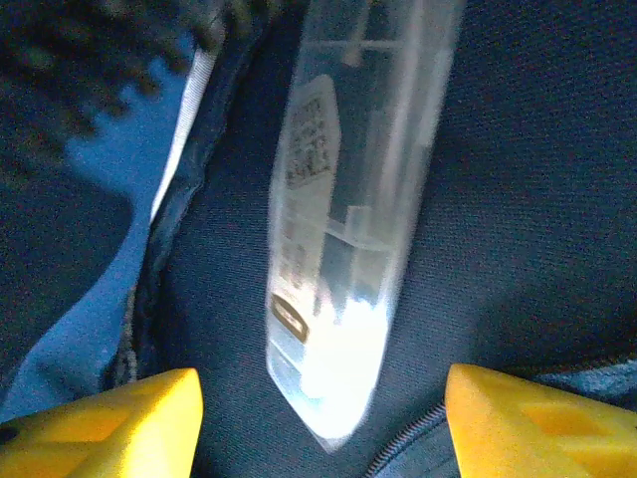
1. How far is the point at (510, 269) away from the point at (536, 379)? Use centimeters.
~2.5 centimeters
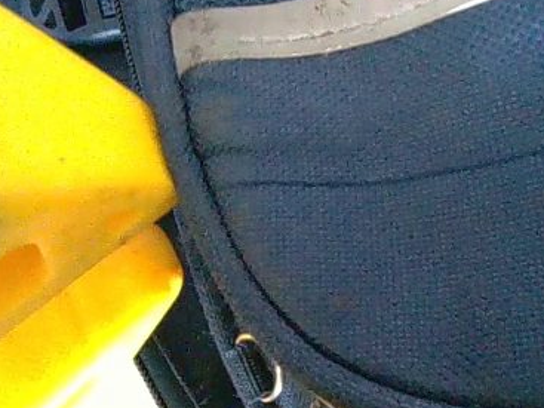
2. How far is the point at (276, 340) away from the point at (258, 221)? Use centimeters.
~1.5 centimeters
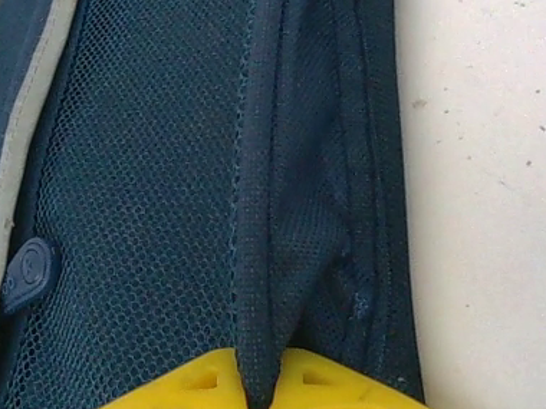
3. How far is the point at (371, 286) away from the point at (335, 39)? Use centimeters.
~4.7 centimeters
